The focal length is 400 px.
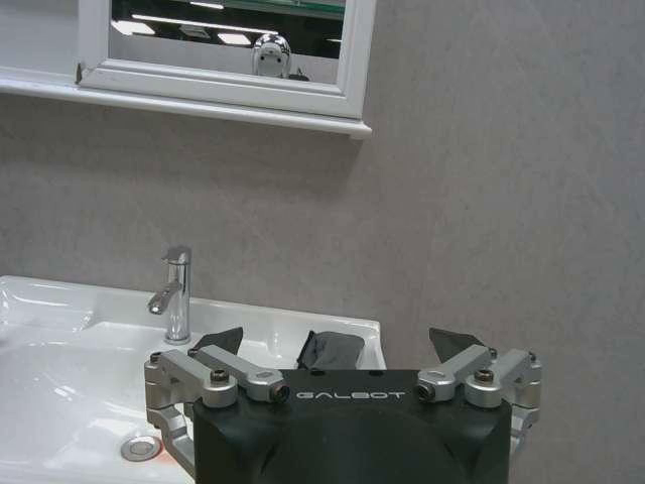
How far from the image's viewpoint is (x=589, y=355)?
0.755 metres

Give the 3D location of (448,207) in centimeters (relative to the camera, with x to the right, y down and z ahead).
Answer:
(24.0, -6.7, 71.3)

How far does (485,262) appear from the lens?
73.2 centimetres

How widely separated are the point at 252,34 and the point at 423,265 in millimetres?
505

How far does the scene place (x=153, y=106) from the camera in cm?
62.8

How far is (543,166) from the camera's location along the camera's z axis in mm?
686

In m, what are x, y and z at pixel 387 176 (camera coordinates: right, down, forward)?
(0.128, -0.121, 0.707)

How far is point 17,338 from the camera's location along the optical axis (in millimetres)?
721

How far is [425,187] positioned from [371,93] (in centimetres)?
19.0

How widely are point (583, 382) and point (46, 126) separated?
3.770ft

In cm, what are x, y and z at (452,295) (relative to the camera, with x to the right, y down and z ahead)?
(26.0, 9.9, 75.3)

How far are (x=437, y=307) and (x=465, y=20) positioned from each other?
1.647 ft

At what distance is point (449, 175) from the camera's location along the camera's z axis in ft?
2.295

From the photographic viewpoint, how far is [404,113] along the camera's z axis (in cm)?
67.9

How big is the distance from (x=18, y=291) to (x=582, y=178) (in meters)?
1.084

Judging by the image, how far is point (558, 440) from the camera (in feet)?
2.628

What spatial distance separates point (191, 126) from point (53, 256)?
0.394 meters

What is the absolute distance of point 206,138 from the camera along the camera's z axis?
0.730 meters
